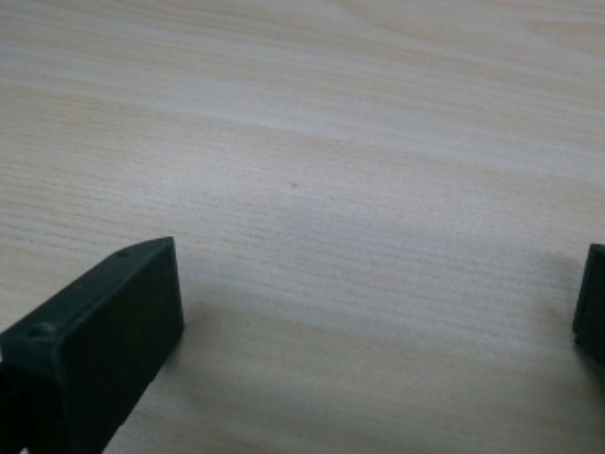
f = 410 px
Q1. distance from camera to pixel (575, 165)?
A1. 8.2 cm

Q2. Pixel (16, 110) is how far from the camera?
A2. 9.9 cm

Q3. What's the depth of pixel (539, 311) in this frame?
A3. 6.8 cm

Q4. What's the distance to pixel (190, 174) from the camera position?
A4. 8.7 cm

